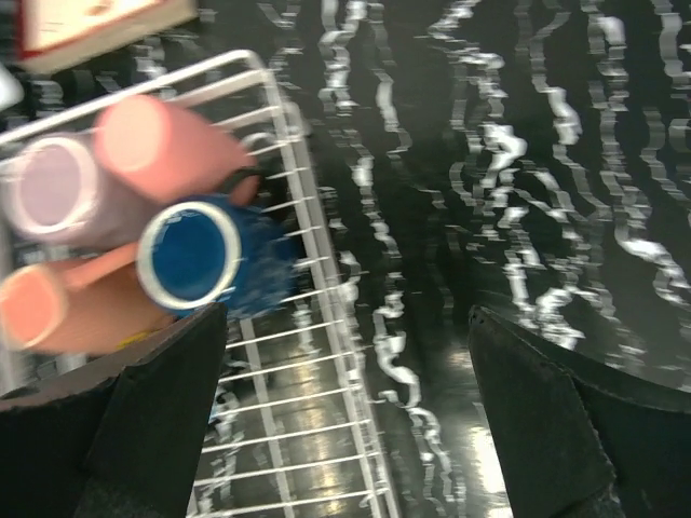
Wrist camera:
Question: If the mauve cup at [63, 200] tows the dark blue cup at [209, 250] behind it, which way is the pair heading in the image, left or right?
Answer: Left

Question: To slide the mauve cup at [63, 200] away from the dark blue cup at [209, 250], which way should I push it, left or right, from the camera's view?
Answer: Left

